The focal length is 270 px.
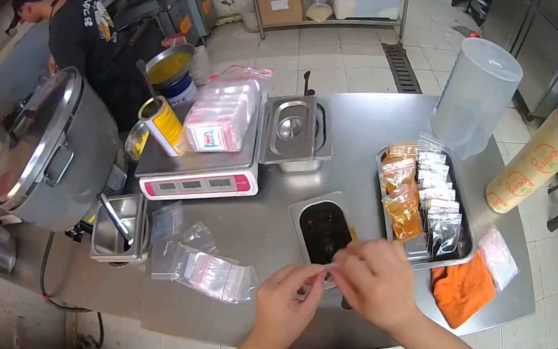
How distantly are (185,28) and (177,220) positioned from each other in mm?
2295

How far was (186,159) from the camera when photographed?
62.3 cm

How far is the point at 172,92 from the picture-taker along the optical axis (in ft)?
6.366

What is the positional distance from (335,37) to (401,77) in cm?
79.2

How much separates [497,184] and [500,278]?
0.225m

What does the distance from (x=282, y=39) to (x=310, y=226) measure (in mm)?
2410

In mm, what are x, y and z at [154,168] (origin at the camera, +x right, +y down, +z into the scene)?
(-320, -21, 635)

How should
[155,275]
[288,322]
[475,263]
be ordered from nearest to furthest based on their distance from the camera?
[288,322] → [475,263] → [155,275]

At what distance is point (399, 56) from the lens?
2101 millimetres

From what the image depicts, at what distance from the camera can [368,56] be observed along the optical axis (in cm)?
213.3

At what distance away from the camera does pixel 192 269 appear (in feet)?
1.859

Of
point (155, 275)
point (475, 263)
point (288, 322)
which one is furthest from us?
point (155, 275)

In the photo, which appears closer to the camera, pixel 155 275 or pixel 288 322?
pixel 288 322

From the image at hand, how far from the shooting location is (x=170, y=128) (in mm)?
566

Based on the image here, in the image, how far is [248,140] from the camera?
608mm

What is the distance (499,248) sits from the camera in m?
0.438

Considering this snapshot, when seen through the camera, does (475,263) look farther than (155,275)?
No

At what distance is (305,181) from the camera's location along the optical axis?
0.675 meters

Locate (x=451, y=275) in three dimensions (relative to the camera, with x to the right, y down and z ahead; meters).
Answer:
(0.360, 0.212, 0.449)

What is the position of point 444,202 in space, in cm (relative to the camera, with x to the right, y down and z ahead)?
(36.1, 5.7, 50.4)

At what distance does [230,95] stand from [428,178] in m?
0.507

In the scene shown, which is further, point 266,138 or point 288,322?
point 266,138

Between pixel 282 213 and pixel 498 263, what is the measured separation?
53.0cm
